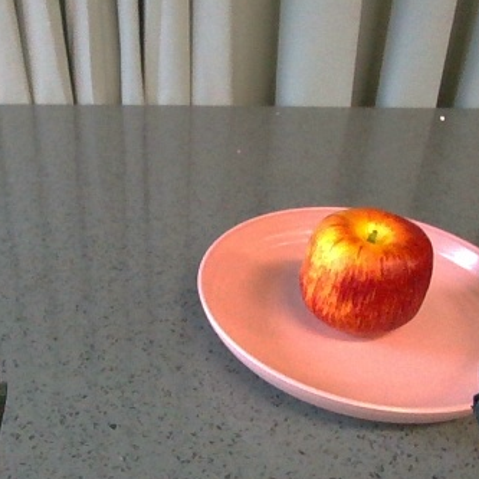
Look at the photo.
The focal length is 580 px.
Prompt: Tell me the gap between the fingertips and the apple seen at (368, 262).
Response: Approximately 0.214 m.

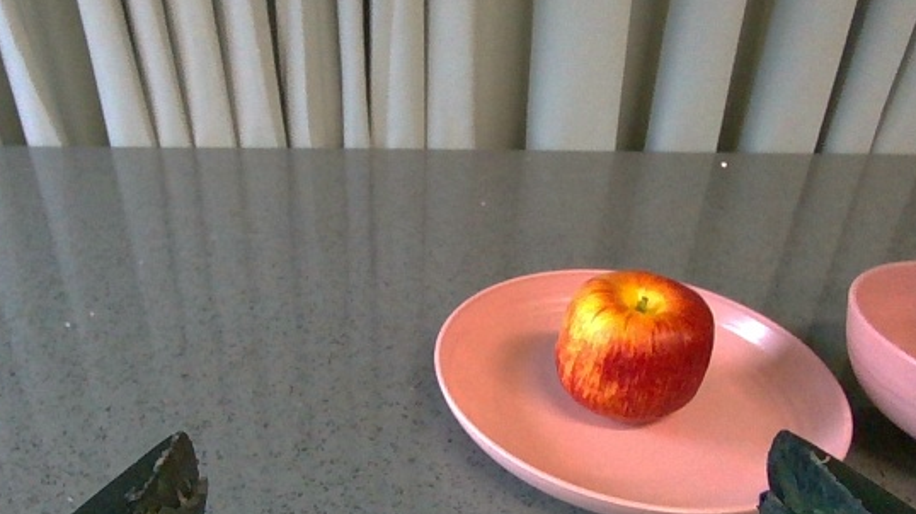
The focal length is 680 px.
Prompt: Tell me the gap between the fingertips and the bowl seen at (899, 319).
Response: Approximately 0.368 m.

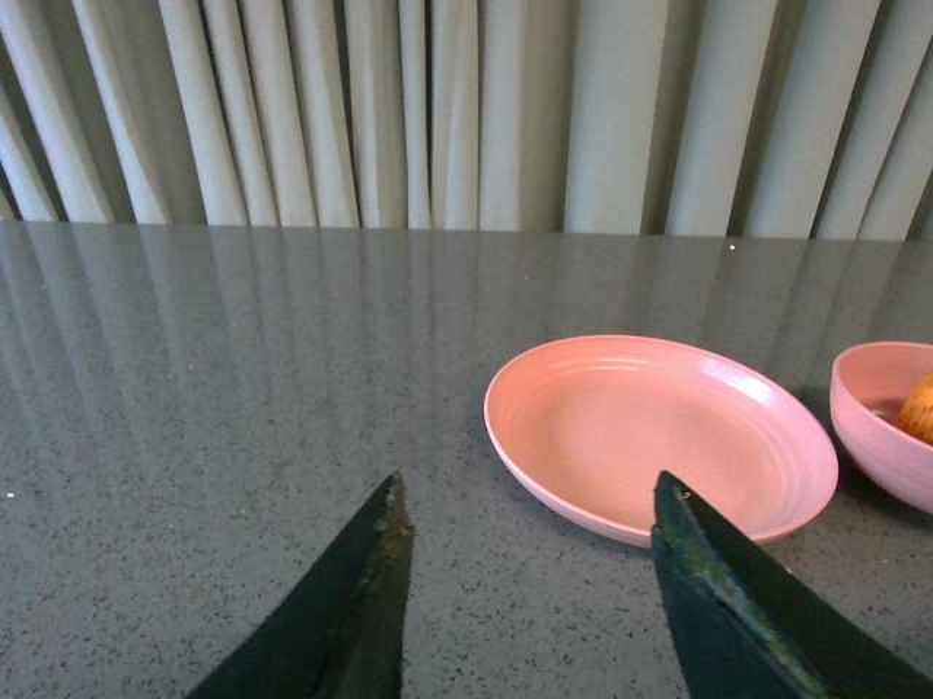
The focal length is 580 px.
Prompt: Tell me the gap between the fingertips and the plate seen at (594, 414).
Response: Approximately 0.285 m.

